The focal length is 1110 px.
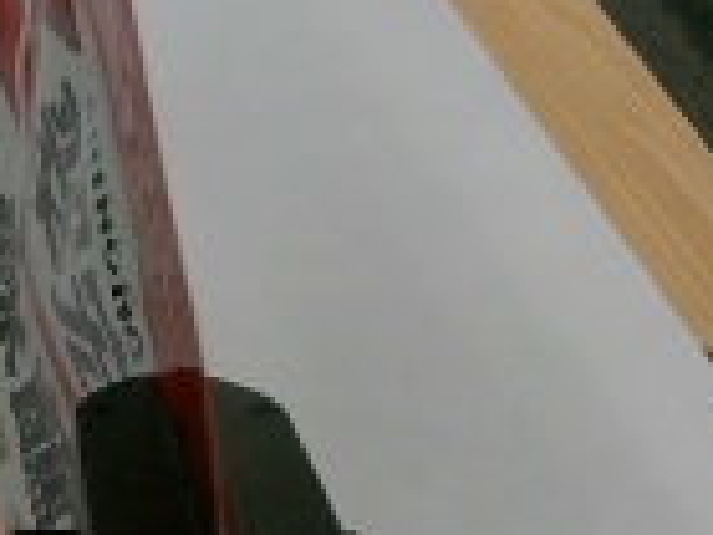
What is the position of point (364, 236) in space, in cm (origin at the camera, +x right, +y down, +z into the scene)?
(0.1, -1.1, 42.6)

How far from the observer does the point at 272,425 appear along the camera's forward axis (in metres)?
0.11

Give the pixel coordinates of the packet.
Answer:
(28,170)

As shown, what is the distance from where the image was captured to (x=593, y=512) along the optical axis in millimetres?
415

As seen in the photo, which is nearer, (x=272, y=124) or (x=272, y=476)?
(x=272, y=476)

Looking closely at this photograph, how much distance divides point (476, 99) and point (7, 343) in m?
0.34

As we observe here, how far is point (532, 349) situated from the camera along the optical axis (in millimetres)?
435

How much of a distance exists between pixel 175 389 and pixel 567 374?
356 millimetres

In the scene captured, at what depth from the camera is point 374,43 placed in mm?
468

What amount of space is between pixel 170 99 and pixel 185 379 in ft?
1.12

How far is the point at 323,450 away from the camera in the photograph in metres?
0.38

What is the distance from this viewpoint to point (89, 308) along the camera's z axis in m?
0.12

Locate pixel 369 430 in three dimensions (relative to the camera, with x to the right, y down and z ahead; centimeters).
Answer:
(0.4, 5.6, 39.3)

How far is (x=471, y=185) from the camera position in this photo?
456 millimetres

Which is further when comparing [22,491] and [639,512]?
[639,512]

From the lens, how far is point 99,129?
0.10 meters

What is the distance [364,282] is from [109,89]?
32.6 centimetres

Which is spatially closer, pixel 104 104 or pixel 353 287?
pixel 104 104
